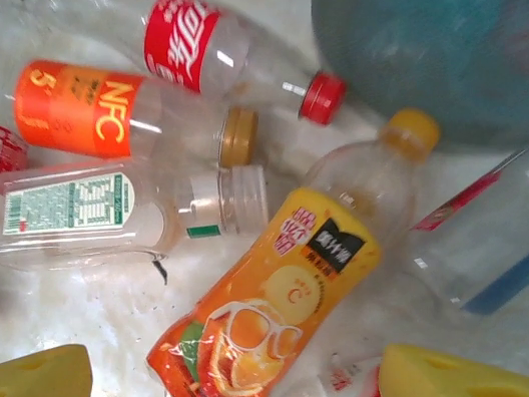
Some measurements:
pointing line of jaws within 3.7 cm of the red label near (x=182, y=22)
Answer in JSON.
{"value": false}
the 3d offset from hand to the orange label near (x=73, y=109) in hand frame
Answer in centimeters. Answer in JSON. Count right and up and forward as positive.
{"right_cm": -9.5, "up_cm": 2.7, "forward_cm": 17.0}
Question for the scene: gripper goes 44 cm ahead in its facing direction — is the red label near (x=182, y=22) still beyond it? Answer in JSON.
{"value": false}
